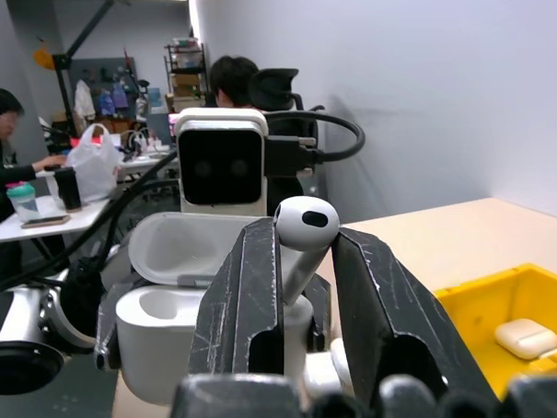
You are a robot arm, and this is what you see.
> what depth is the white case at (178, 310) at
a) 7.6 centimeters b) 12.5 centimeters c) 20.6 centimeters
b)
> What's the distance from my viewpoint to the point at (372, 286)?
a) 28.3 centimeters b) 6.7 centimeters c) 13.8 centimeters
b)
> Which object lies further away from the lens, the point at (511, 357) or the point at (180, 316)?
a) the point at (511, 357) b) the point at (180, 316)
a)
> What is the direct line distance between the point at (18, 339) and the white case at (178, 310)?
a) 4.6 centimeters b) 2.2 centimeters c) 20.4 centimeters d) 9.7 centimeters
c)
